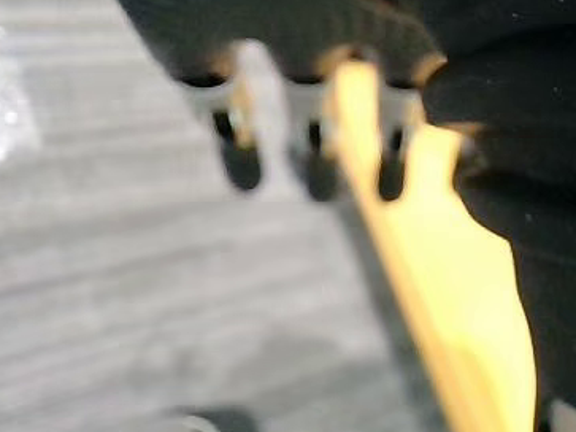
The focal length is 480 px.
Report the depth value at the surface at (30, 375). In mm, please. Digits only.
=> 465
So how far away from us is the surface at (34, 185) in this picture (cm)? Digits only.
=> 56.9
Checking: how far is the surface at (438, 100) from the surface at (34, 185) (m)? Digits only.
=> 0.584
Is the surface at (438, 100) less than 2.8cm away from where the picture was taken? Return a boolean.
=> False
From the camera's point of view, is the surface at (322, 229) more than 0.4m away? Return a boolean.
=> True
